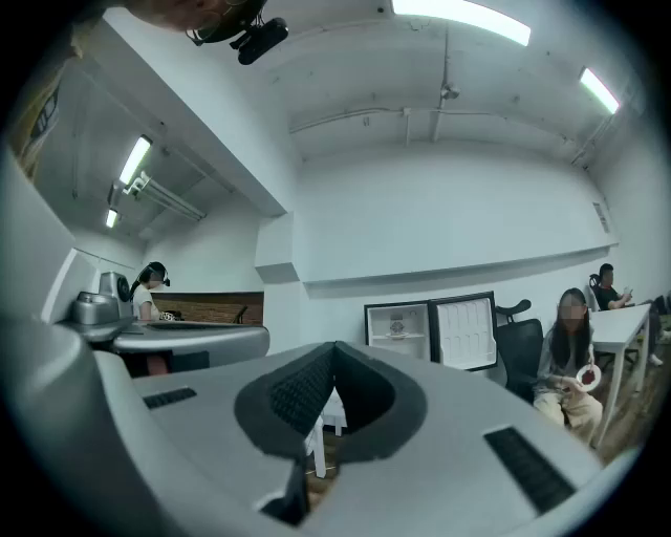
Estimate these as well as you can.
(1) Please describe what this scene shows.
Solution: A wide fisheye view shows a white-walled room with tube lights on the ceiling and large grey gripper parts filling the foreground. A person with long dark hair sits on the right holding a ring-shaped object, with another seated person behind. On the left, someone wearing a headset is near another piece of grey equipment, and an open case stands against the back wall.
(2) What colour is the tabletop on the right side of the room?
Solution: The tabletop on the right is white.
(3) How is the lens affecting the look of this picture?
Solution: Strong fisheye distortion with dark corners.
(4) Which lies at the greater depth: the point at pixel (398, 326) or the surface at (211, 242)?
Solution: It's the surface at (211, 242).
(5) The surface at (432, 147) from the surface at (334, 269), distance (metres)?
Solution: 1.77 m or so.
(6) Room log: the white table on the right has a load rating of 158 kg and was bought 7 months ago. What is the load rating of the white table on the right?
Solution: The white table on the right has a load rating of 158 kg.
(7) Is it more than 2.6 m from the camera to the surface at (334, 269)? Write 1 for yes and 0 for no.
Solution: 0
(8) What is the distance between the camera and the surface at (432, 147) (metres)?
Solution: Somewhere near 1.39 m.
